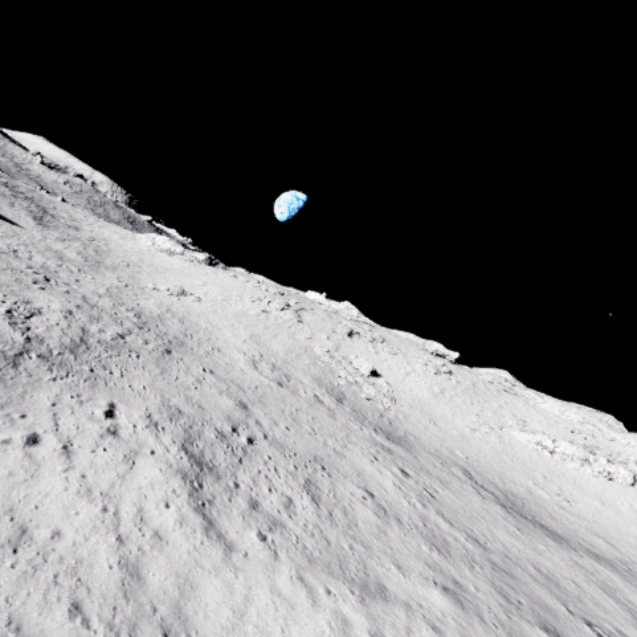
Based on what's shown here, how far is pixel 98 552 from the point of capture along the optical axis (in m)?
10.5

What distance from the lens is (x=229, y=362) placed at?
3130 cm

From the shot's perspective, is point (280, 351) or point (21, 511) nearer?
point (21, 511)

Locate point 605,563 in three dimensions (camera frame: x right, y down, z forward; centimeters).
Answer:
(1845, 1575, 2570)

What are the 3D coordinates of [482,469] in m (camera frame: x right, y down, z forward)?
(14.03, 12.91, 34.93)

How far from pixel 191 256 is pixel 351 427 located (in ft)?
147

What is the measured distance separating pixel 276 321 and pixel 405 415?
18.0m

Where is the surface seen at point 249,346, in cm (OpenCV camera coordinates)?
(-619, 265, 3917)

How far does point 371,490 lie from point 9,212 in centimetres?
4587

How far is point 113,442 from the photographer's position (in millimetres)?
15125

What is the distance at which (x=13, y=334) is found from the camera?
63.1ft

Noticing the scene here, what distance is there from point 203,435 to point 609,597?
21041 mm

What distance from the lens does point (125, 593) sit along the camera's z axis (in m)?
9.73

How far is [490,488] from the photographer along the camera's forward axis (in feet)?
101

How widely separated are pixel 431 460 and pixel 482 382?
29665 mm

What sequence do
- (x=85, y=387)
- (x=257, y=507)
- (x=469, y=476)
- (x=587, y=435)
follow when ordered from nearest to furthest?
(x=257, y=507) → (x=85, y=387) → (x=469, y=476) → (x=587, y=435)

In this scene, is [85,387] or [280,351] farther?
[280,351]

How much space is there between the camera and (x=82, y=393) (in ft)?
56.7

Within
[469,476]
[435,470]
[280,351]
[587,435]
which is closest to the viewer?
[435,470]

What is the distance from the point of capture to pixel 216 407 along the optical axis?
21753 millimetres

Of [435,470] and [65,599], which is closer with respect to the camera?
[65,599]

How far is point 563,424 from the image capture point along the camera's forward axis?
51.5 metres

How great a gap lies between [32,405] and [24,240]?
100 ft
